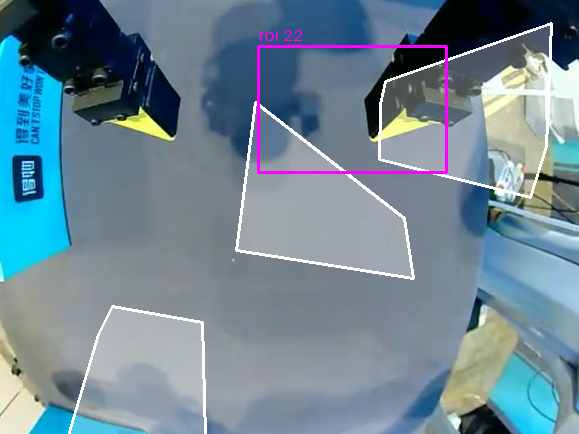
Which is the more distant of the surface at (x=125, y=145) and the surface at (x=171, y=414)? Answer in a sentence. From the camera's viewpoint, the farther of the surface at (x=125, y=145) and the surface at (x=171, y=414) is the surface at (x=171, y=414).
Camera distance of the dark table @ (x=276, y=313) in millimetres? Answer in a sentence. The dark table @ (x=276, y=313) sits 333 mm from the camera.
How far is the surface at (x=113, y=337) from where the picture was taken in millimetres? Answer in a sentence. From the viewpoint of this photo, the surface at (x=113, y=337) is 311 mm away.
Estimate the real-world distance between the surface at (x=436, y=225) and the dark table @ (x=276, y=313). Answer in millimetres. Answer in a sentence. Going straight from the surface at (x=436, y=225) to the dark table @ (x=276, y=313) covers 257 mm.
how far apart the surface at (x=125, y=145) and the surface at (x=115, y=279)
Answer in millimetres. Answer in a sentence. The vector from the surface at (x=125, y=145) to the surface at (x=115, y=279) has a length of 182 mm.
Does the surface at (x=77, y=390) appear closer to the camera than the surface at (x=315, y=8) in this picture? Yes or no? No.
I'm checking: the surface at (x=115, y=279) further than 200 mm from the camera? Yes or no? Yes.
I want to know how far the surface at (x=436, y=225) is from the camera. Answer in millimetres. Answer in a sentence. The camera sees the surface at (x=436, y=225) at a depth of 340 mm.
